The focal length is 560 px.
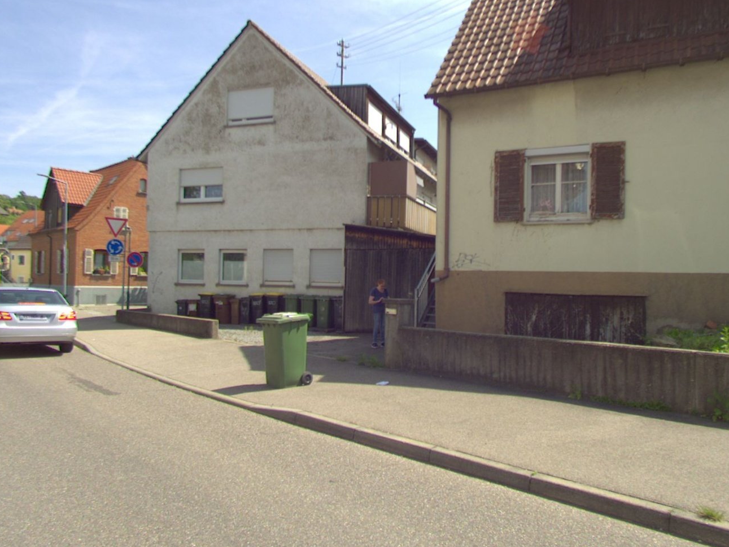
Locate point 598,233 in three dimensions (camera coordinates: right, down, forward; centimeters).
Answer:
(418, -69, 996)

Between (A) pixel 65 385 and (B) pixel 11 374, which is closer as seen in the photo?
(A) pixel 65 385

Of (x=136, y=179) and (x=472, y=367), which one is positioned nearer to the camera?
(x=472, y=367)

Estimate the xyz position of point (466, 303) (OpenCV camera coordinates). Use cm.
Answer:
(201, 57, 1110)

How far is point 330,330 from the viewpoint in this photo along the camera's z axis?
18854 millimetres

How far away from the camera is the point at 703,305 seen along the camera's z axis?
9183 millimetres

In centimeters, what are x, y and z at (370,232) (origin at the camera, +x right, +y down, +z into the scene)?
(21, -136, 1912)

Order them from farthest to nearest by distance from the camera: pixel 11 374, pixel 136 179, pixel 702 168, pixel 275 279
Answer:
pixel 136 179 → pixel 275 279 → pixel 11 374 → pixel 702 168

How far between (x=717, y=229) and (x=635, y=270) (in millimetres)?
1387

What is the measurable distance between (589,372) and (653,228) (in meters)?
3.85

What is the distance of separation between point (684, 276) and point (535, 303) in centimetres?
248

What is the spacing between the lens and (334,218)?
19384 millimetres

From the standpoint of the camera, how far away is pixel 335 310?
1840 cm

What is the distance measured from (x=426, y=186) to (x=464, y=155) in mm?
14319

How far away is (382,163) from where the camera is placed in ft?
68.0

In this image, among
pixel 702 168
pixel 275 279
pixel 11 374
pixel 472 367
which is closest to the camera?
pixel 472 367

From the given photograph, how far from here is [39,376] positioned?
10.3 m

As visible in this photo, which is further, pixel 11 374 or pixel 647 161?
pixel 11 374

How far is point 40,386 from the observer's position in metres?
9.32

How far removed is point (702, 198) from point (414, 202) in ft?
36.6

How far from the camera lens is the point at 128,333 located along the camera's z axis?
764 inches

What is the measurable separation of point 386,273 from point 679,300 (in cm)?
908

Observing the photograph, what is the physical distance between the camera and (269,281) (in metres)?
20.4
